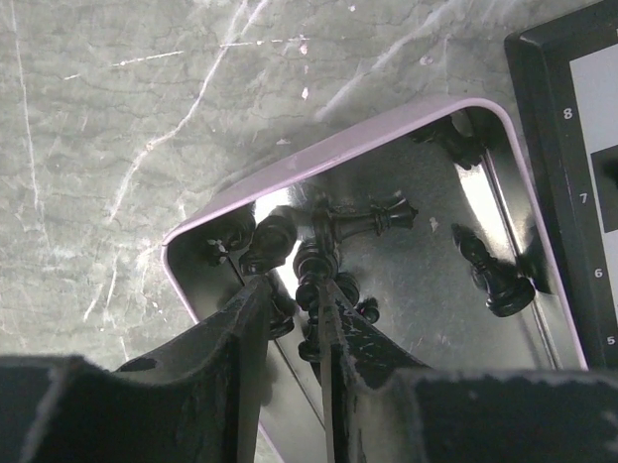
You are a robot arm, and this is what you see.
<question>Give me the range from the camera to the surface at (411, 257).</question>
<answer>Somewhere near 18.3 cm.</answer>
<question>If you measured from the camera, would the surface at (467, 51) or the surface at (28, 241) be closer?</question>
<answer>The surface at (467, 51) is nearer.</answer>
<question>What's the spatial distance between the surface at (467, 51) and the surface at (614, 341)?</question>
<answer>roughly 13.0 cm</answer>
<question>Is the surface at (194, 251) at less than 9 cm from the camera? Yes or no?</question>
<answer>No</answer>
<question>What distance is the surface at (151, 20) from the camera at?</question>
<answer>Somewhere near 16.3 cm.</answer>
<question>Hey, which is nearer the camera, the surface at (614, 341) or the surface at (489, 131)?</question>
<answer>Closer: the surface at (489, 131)</answer>
